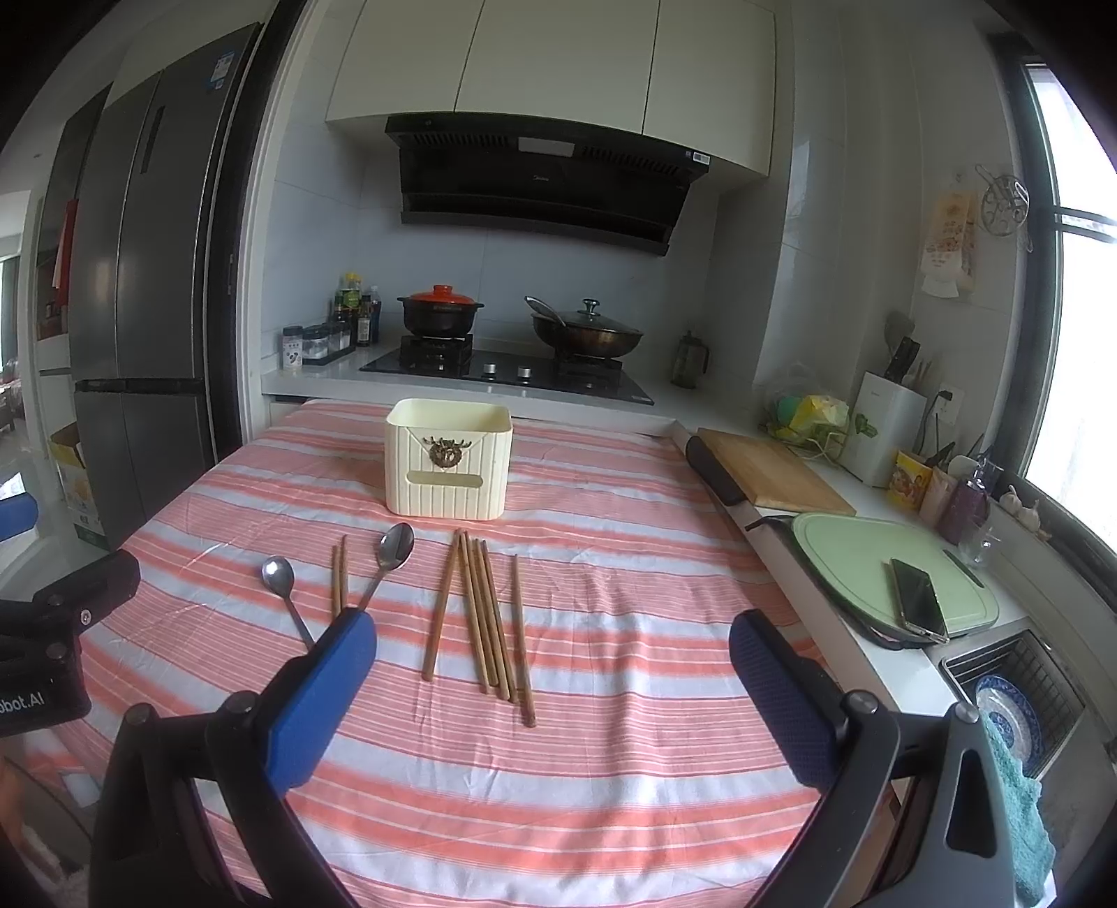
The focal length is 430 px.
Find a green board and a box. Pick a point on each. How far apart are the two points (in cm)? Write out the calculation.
Green board: pixel (852, 559), depth ≈ 44.7 cm
Box: pixel (449, 458), depth ≈ 51.1 cm
Offset in the image plane ≈ 52.8 cm
Depth offset = 51.1 - 44.7 = 6.4 cm
Total distance = √(offset in the image plane² + depth offset²) = √(52.8² + 6.4²) = 53.2 cm
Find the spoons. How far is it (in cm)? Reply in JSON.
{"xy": [385, 559], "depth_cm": 44.2}
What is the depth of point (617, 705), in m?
0.324
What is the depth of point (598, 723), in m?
0.306
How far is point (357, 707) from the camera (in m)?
0.277
